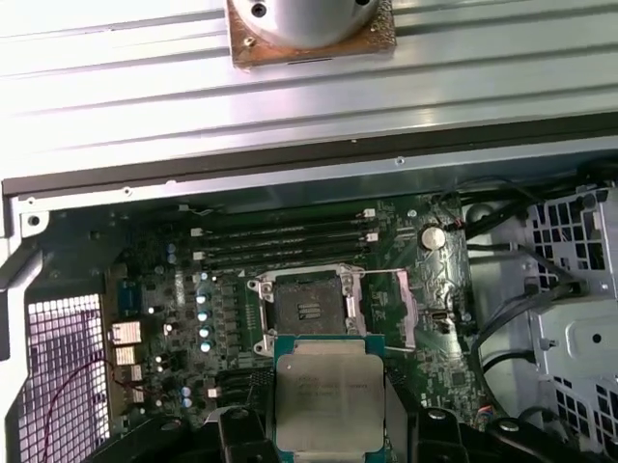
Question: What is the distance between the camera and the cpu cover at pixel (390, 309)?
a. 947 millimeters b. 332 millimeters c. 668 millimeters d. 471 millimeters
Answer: b

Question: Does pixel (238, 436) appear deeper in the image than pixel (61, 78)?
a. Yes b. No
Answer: b

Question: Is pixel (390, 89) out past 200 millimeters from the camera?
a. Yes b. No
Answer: a

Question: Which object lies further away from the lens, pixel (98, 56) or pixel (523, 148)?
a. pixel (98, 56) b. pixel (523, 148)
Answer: a

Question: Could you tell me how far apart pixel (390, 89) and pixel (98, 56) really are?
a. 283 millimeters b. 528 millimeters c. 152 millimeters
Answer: a

